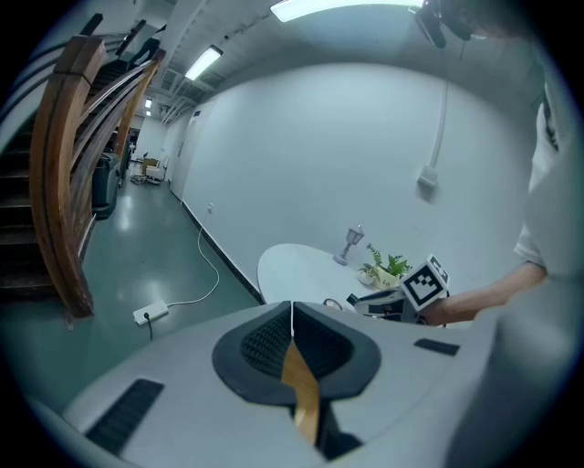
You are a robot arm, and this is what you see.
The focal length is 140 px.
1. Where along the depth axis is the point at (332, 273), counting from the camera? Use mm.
about 484 mm
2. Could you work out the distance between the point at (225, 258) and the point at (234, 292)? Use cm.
about 42.2 cm
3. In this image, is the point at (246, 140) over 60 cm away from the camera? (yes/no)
yes
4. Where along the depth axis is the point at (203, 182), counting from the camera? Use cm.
about 162.6 cm
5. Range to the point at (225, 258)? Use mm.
about 1369 mm
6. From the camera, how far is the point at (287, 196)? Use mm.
about 943 mm
